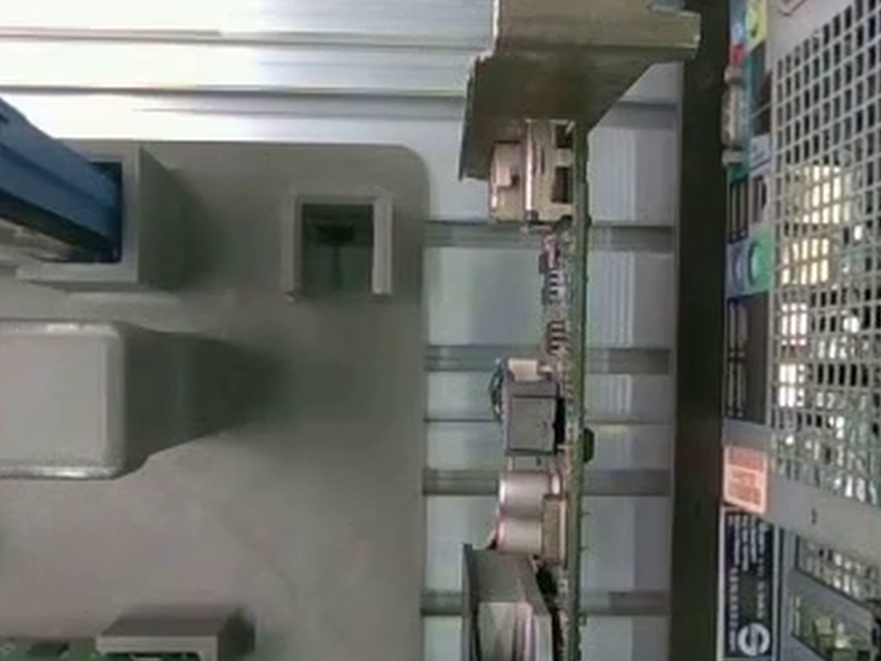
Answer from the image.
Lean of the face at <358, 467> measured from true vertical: 88 degrees
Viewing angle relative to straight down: 2 degrees
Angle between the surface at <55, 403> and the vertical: 88 degrees
